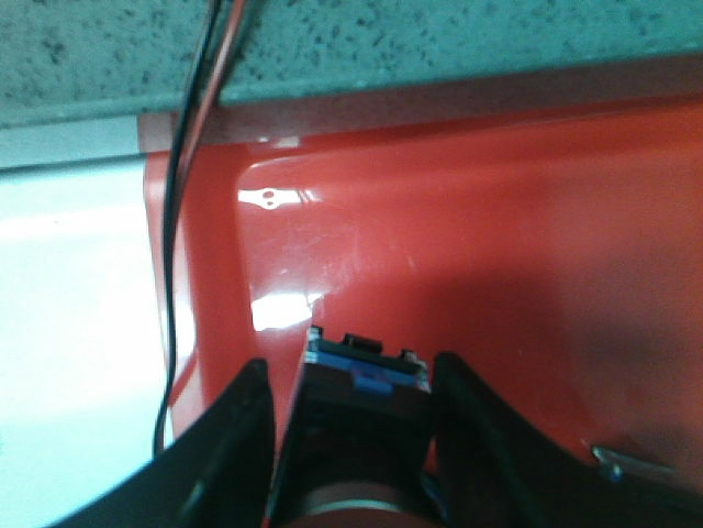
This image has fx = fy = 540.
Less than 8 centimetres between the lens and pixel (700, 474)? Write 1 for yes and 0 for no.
0
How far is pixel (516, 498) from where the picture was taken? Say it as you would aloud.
Seven centimetres.
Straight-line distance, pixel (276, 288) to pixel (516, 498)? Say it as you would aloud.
Fifteen centimetres.
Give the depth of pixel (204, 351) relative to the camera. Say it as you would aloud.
Nineteen centimetres.
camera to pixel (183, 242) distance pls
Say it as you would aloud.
Eighteen centimetres.
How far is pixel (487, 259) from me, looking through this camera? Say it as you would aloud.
Twenty-one centimetres.
